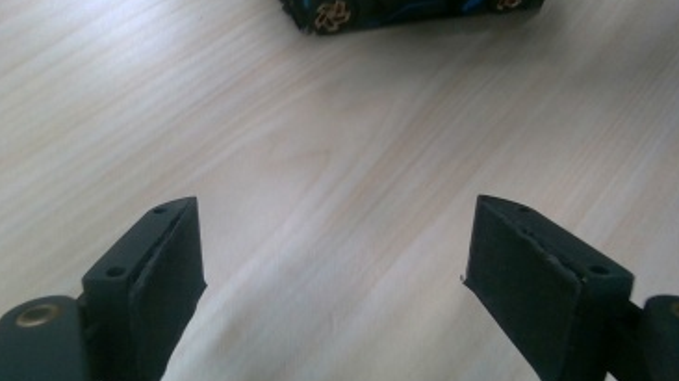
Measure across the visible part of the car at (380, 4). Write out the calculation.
Real size ≈ 13.0 cm
Edge pixels: (282, 4), (540, 4)
Size in pixels = 540 - 282 = 258 px
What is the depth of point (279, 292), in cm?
13.7
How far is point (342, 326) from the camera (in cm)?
13.2
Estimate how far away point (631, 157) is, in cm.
16.5
